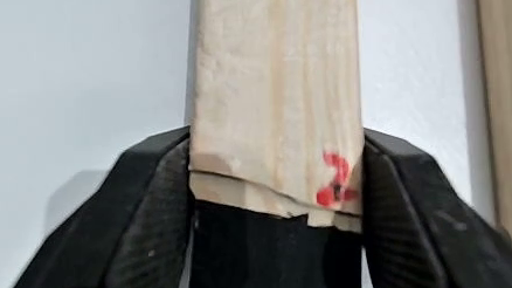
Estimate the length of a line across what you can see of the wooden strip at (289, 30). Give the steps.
Physical size ≈ 4.0 cm
Edge pixels: (199, 30), (355, 30)
Size in the image = 355 − 199 = 156 px
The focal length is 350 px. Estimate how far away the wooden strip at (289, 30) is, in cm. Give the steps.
Depth = focal length × physical size ÷ size in the image = 350 × 4.0 ÷ 156 = 9.0 cm
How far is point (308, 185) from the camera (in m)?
0.081
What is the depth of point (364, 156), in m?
0.084
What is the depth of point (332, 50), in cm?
8.8
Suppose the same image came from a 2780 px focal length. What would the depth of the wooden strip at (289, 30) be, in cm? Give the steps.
Depth = focal length × physical size ÷ size in the image = 2780 × 4.0 ÷ 156 = 71.3 cm
